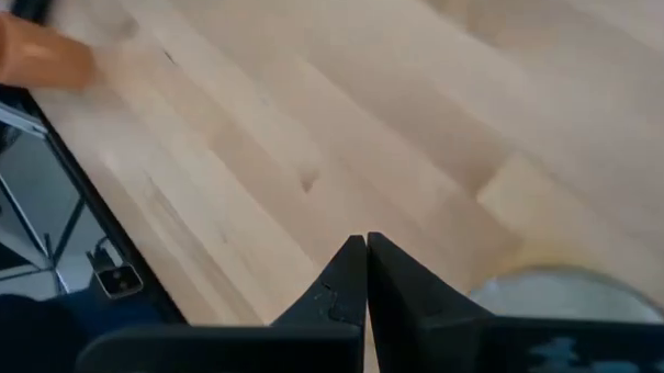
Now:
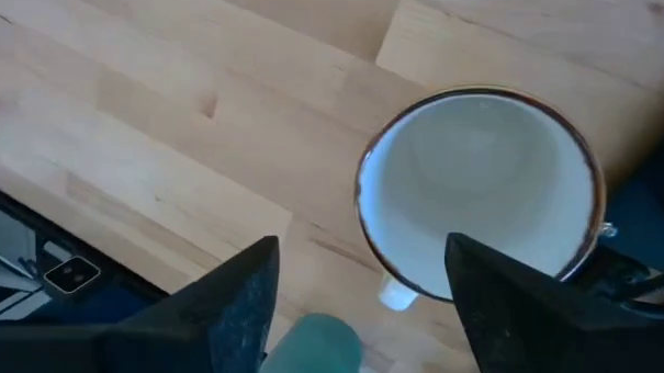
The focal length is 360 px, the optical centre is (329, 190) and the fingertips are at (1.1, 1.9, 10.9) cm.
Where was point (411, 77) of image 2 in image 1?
[506, 222]
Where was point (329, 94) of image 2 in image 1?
[424, 209]
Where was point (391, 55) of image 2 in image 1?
[494, 199]
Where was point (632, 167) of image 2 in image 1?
out of view
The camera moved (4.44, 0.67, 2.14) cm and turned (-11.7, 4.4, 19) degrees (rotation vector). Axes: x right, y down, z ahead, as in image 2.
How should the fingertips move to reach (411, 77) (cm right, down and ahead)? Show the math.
Same point in image 1: (506, 222)
Lens distortion: small
Corrected for the turn = (506, 222) rotated by (11.7, -4.4, -19) degrees = (465, 95)
Disparity in x = 465 - 411 = 54 px
Pixels from centre = 465 - 329 = 136 px
Depth = (focal length * move right - pixels from centre * move ahead) / disparity = (360 * 4.44 - 136 * 2.14) / 54 = (1598.4 - 291.04) / 54 = 1307.36 / 54 = 24.2 cm
Right of the camera = (x - centre x) * depth / focal length = (411 - 329) * 24.2 / 360 = 5.5 cm
Down from the camera = (y - centre y) * depth / focal length = (77 - 190) * 24.2 / 360 = -7.6 cm
From the fingertips = (right, down, depth) - fingertips = (5.5, -7.6, 24.2) - (1.1, 1.9, 10.9) = (4.4, -9.5, 13.3) cm
Between the fingers? no
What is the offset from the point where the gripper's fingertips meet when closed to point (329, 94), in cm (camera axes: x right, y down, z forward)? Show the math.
Same point in image 1: (424, 209)
Lens distortion: small
Corrected for the turn = (424, 209) rotated by (11.7, -4.4, -19) degrees = (386, 109)
Disparity in x = 386 - 329 = 57 px
Pixels from centre = 386 - 329 = 57 px
Depth = (focal length * move right - pixels from centre * move ahead) / disparity = (360 * 4.44 - 57 * 2.14) / 57 = (1598.4 - 121.98) / 57 = 1476.42 / 57 = 25.9 cm
Right of the camera = (x - centre x) * depth / focal length = (329 - 329) * 25.9 / 360 = 0.0 cm
Down from the camera = (y - centre y) * depth / focal length = (94 - 190) * 25.9 / 360 = -6.9 cm
From the fingertips = (right, down, depth) - fingertips = (0.0, -6.9, 25.9) - (1.1, 1.9, 10.9) = (-1.1, -8.8, 15.0) cm
Between the fingers? no
